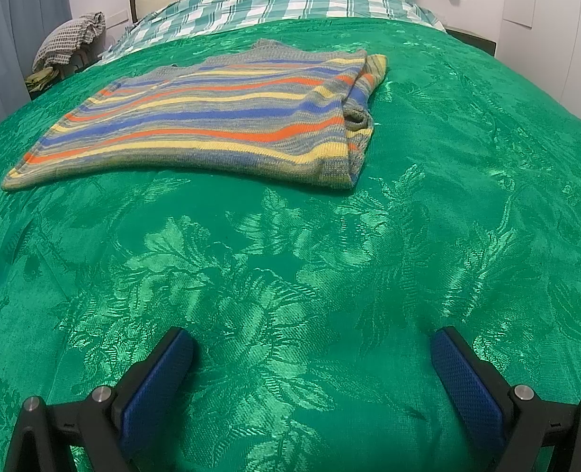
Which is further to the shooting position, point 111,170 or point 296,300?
point 111,170

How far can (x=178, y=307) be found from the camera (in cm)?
10.7

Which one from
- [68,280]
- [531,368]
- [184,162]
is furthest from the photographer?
[184,162]

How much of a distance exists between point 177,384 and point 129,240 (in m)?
0.09

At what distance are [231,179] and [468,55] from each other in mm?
415

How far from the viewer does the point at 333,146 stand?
0.419 ft

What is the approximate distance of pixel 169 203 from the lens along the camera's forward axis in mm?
146

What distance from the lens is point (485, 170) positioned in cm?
12.8

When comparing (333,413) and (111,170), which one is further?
(111,170)

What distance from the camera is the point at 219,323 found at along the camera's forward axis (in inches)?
3.94

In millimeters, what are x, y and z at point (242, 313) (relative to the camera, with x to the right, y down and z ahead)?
(-17, 27, 100)

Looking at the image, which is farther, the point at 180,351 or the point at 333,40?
the point at 333,40

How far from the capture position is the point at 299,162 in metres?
0.13

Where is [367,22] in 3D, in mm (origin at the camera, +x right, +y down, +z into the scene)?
(201, -593, 633)

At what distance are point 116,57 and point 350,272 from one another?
1642mm

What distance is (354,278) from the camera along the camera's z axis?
3.97 inches

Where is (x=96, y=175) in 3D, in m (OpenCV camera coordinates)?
(-0.153, -0.048, 0.190)

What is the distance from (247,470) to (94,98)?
1.632 feet

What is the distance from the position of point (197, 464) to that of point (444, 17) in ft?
6.37

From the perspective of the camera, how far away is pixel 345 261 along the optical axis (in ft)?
0.34

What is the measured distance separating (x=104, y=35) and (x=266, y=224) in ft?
8.08

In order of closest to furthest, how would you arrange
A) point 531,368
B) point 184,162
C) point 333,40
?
point 531,368 < point 184,162 < point 333,40

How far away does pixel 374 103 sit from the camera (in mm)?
181
